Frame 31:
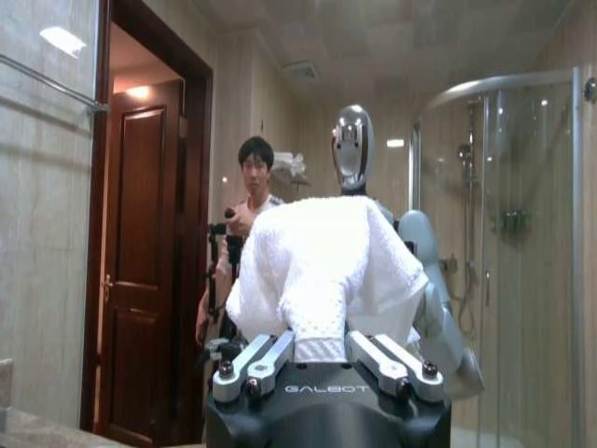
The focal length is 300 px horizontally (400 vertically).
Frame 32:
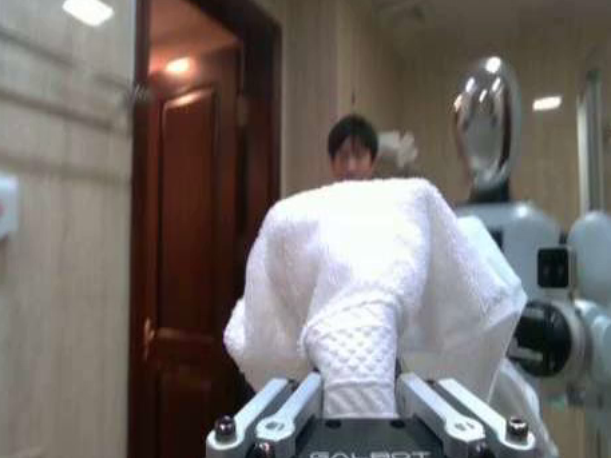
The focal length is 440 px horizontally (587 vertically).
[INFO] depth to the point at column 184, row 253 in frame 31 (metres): 1.95
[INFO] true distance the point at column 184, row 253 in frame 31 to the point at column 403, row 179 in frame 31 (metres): 1.81
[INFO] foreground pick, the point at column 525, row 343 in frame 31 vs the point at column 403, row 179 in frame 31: point at column 525, row 343 in frame 31
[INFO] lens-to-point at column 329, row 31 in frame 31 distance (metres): 2.00
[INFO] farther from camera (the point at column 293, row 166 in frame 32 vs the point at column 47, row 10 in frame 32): point at column 293, row 166 in frame 32
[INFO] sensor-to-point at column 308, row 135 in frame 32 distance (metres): 1.98
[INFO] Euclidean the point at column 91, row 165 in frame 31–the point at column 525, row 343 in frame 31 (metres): 2.36
